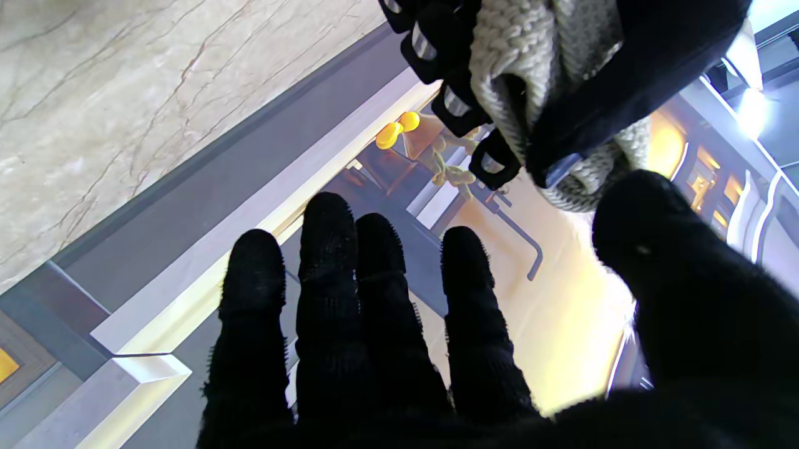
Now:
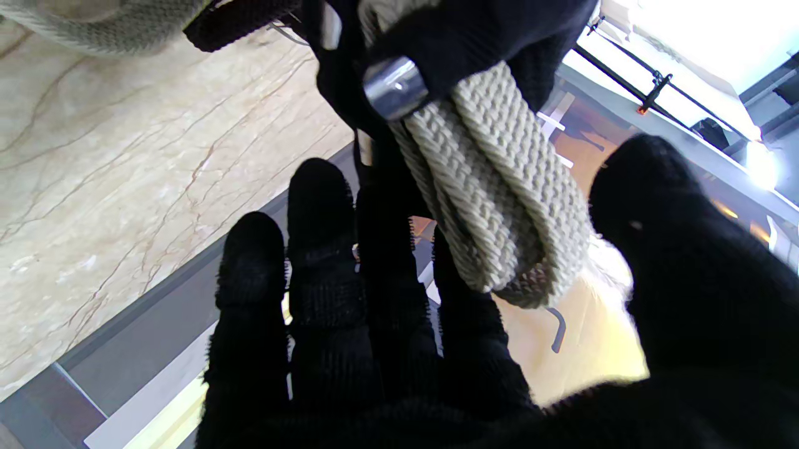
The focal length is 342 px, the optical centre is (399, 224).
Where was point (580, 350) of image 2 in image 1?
[550, 280]
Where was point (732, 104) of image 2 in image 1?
[746, 46]
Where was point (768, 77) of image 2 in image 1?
[787, 19]
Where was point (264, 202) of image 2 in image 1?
[255, 108]
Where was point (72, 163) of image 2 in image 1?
[50, 55]
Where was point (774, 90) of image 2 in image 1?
[789, 34]
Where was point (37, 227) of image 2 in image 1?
[18, 127]
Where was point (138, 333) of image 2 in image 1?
[132, 237]
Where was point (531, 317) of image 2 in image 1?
[510, 245]
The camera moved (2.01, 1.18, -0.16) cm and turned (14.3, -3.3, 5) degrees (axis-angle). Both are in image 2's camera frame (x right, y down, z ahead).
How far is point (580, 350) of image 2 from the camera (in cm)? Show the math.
Match in image 1: (550, 280)
Lens distortion: small
Without the rotation = (550, 280) rotated by (-14.3, 3.3, -5) degrees = (595, 360)
Parallax in x = 595 - 580 = 15 px
Pixels from centre = 595 - 399 = 196 px
Depth = (focal length * move right - pixels from centre * move ahead) / parallax = (342 * 2.01 - 196 * (-0.16)) / 15 = (687.42 - (-31.36)) / 15 = 718.78 / 15 = 47.9 cm
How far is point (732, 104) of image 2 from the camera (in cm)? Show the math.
Match in image 1: (746, 46)
Lens distortion: too large to triangulate
Depth by eye: about 174.2 cm
